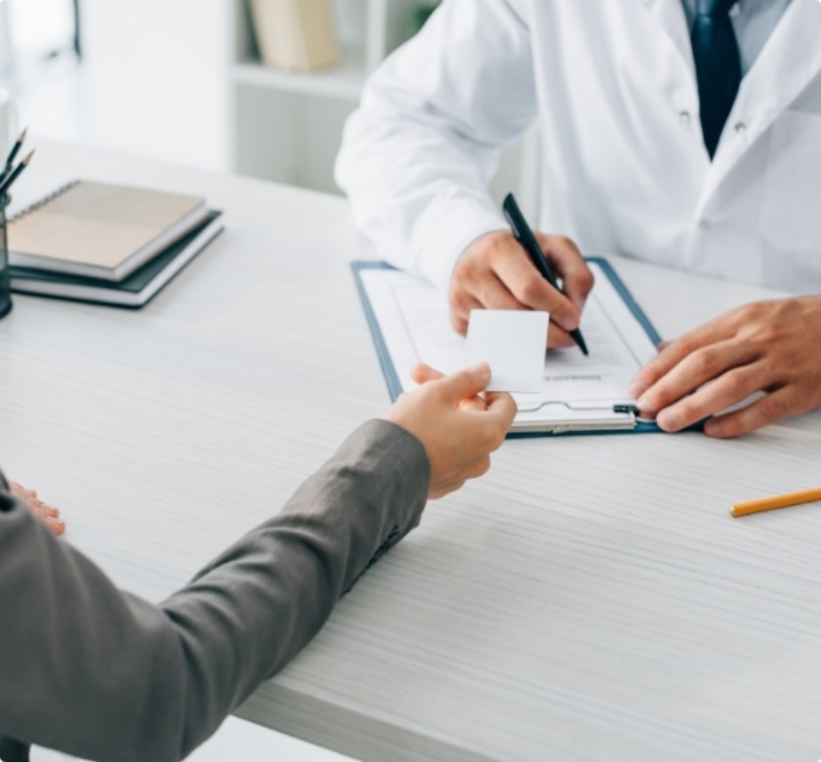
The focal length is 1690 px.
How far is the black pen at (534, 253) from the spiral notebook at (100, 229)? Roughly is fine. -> Looks like 0.4 m.
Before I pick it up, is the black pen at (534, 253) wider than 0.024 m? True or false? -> false
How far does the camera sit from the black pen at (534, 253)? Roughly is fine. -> Somewhere near 1.4 m.
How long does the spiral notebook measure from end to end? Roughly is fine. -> I'd guess 0.2 m.
